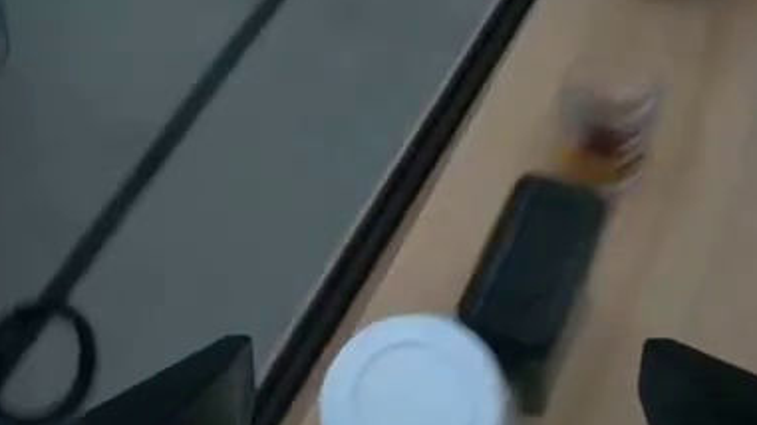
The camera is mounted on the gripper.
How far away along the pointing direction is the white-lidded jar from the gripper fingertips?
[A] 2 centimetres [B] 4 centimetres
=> [B] 4 centimetres
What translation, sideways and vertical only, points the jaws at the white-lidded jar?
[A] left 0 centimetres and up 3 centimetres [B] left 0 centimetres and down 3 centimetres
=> [B] left 0 centimetres and down 3 centimetres
